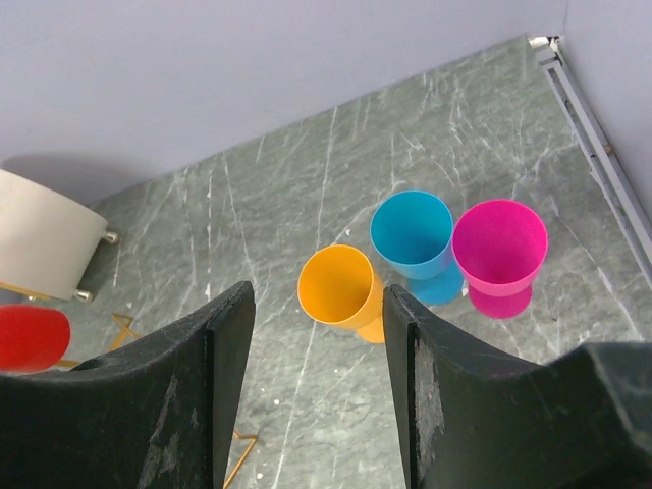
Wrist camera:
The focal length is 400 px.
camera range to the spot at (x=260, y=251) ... 26.3 inches
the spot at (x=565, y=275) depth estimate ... 18.9 inches
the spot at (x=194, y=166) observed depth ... 31.9 inches
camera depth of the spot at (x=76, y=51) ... 21.9 inches
